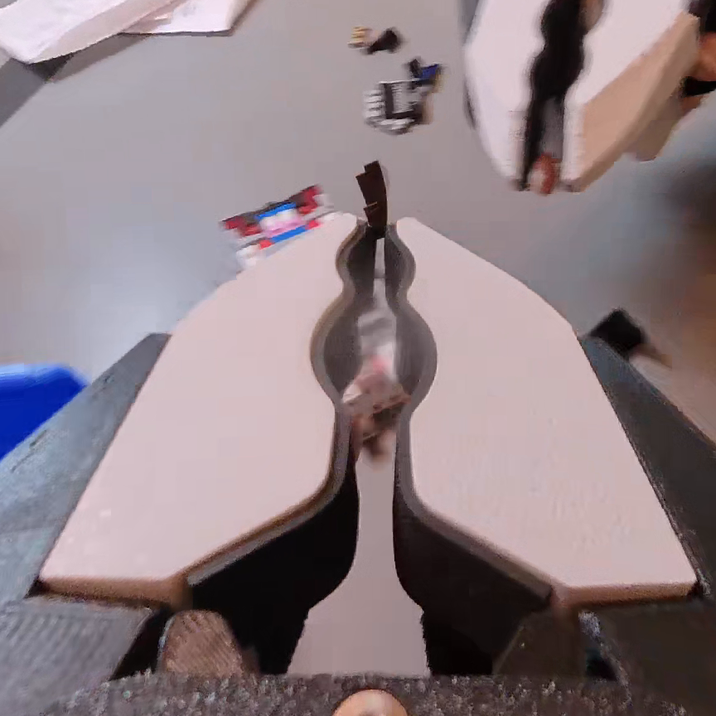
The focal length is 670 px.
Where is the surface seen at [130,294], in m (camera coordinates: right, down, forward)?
(-0.105, -0.032, 0.313)

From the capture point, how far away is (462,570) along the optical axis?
70 millimetres

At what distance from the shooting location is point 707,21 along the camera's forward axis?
0.183m

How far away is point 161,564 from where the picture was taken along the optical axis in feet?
0.223

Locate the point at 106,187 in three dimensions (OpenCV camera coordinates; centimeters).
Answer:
(-13.6, -9.5, 36.1)

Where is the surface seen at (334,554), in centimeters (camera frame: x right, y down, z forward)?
(-0.2, 2.1, 7.8)

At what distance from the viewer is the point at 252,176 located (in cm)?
35.1

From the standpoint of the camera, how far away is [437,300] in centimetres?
10.1

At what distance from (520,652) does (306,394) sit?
0.127 feet

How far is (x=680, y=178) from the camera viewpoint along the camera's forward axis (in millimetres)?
313

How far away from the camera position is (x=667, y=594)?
0.065m

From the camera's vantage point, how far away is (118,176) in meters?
0.364

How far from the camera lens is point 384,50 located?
40.9cm
